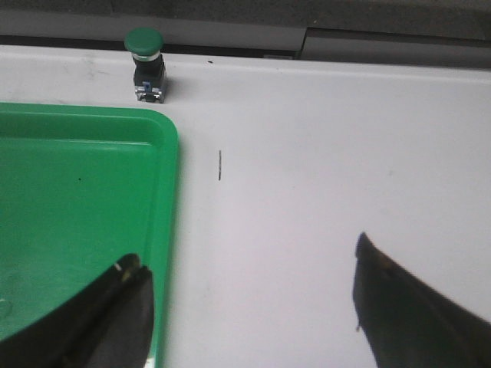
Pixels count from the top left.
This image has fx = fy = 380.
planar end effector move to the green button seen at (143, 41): 10.4 cm left and 6.3 cm up
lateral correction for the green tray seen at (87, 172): 15.8 cm left
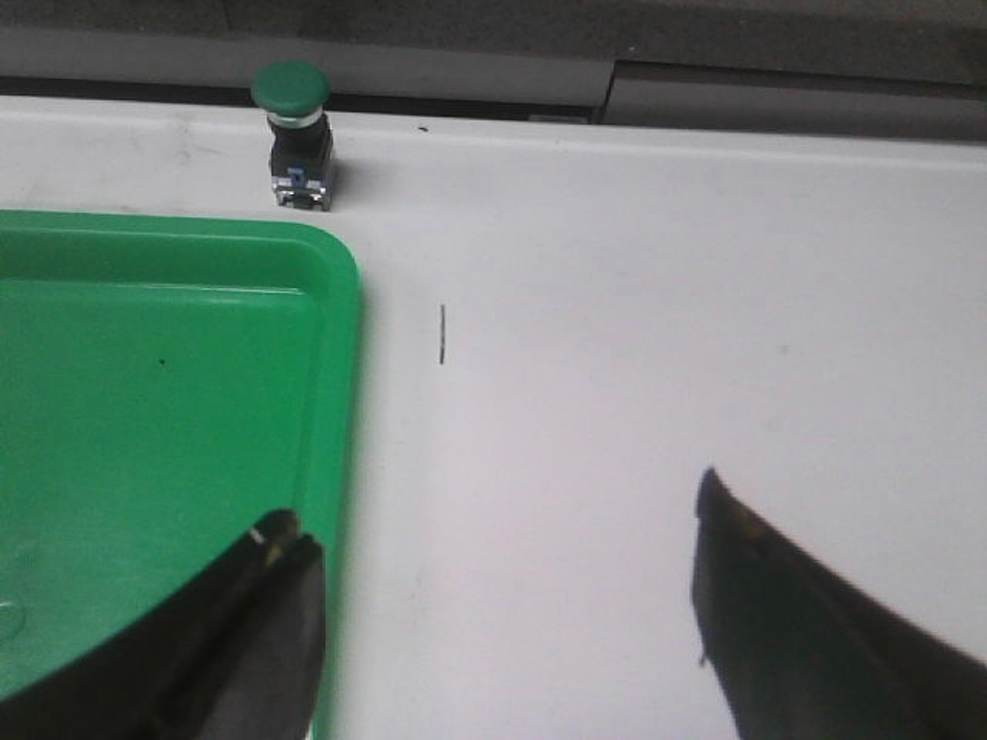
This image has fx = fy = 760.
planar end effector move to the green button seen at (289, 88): 10.5 cm left and 6.0 cm up
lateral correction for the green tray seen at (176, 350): 15.9 cm left
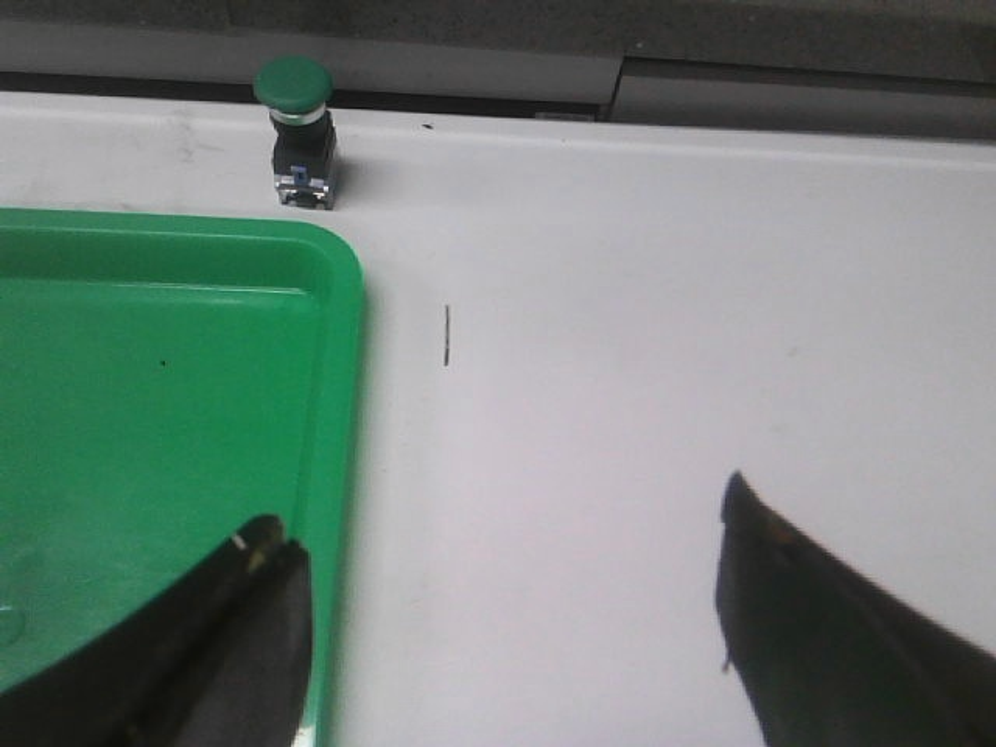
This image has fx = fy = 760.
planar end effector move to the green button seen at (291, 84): 10.4 cm left and 6.3 cm up
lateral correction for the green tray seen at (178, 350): 15.9 cm left
